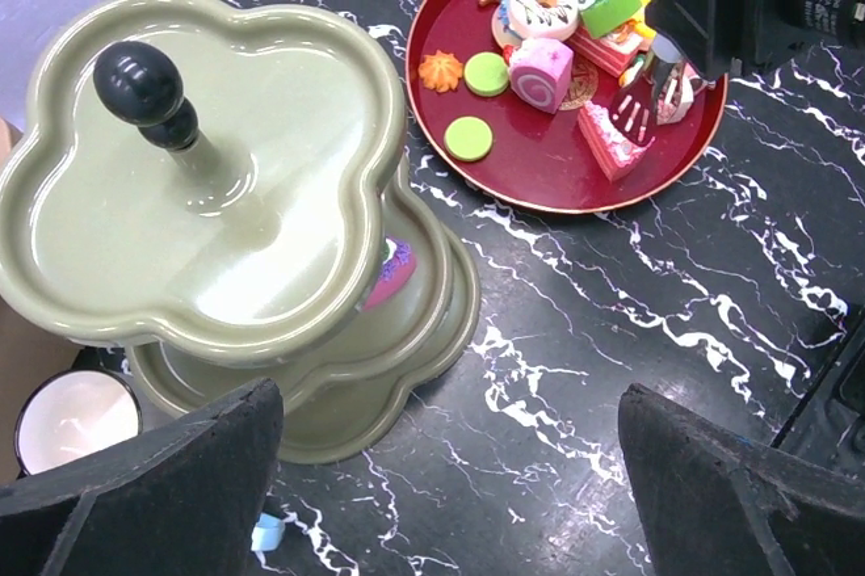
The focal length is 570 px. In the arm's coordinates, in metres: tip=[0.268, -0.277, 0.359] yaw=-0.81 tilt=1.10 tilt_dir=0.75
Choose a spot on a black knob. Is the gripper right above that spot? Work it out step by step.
Black knob: pixel (137, 78)
Going straight down, the gripper lands at: (443, 431)
Error right in the image ≈ -0.111 m
Error up in the image ≈ 0.113 m
Image right, in the arm's axes = (cos(yaw), sin(yaw)) = (cos(-0.81), sin(-0.81)) = (0.689, -0.724)
Image up, in the arm's axes = (-sin(yaw), cos(yaw)) = (0.724, 0.689)
Move = error right · image right + error up · image up = -0.111 · (0.689, -0.724) + 0.113 · (0.724, 0.689) = (0.005, 0.158) m
Goal = tip + move = (0.268, -0.277) + (0.005, 0.158) = (0.273, -0.119) m
Distance to move = √(0.005² + 0.158²) = 0.158 m
Lined up (within 0.02 m)? 0.158 ≥ 0.02, so no
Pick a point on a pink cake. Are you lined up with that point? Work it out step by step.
Pink cake: pixel (616, 151)
Going straight down, the gripper lands at: (443, 431)
Error right in the image ≈ 0.150 m
Error up in the image ≈ 0.242 m
Image right, in the arm's axes = (cos(yaw), sin(yaw)) = (cos(-0.81), sin(-0.81)) = (0.689, -0.724)
Image up, in the arm's axes = (-sin(yaw), cos(yaw)) = (0.724, 0.689)
Move = error right · image right + error up · image up = 0.150 · (0.689, -0.724) + 0.242 · (0.724, 0.689) = (0.279, 0.058) m
Goal = tip + move = (0.268, -0.277) + (0.279, 0.058) = (0.547, -0.219) m
Distance to move = √(0.279² + 0.058²) = 0.285 m
Lined up (within 0.02 m)? 0.285 ≥ 0.02, so no
